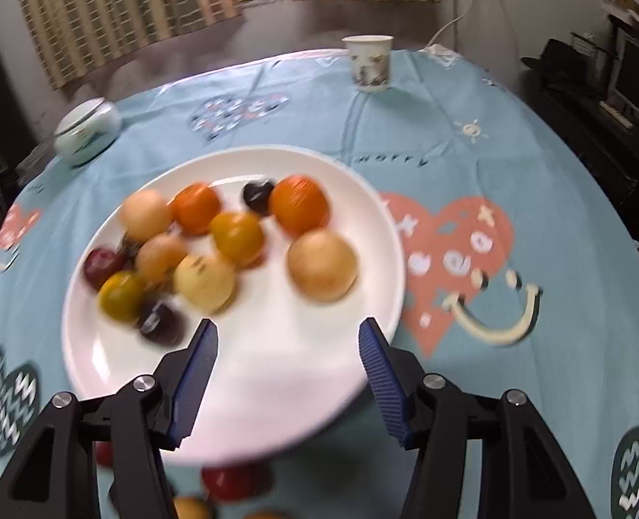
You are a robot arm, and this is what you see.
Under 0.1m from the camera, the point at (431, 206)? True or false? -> false
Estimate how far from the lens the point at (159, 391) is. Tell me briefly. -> Roughly 0.068m.
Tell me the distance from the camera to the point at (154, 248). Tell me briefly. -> 0.182m.
